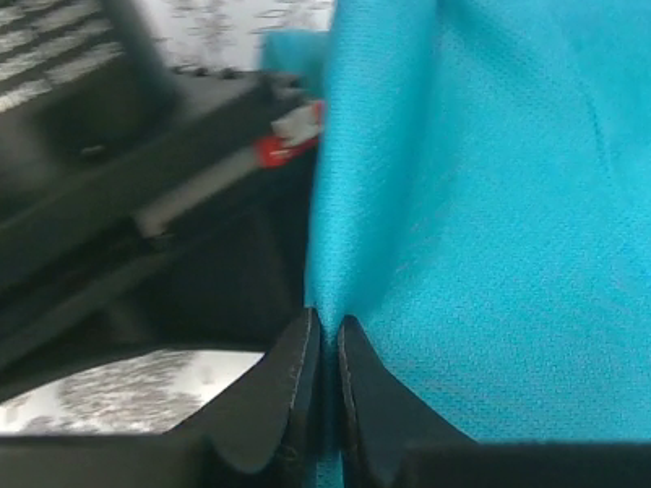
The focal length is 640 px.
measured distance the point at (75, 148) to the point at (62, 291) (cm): 2.8
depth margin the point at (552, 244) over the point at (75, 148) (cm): 4.5
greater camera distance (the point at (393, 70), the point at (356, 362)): point at (393, 70)
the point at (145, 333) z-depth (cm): 14.6
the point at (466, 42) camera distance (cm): 18.1
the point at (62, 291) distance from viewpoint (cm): 12.6
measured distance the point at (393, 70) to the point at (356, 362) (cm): 7.4
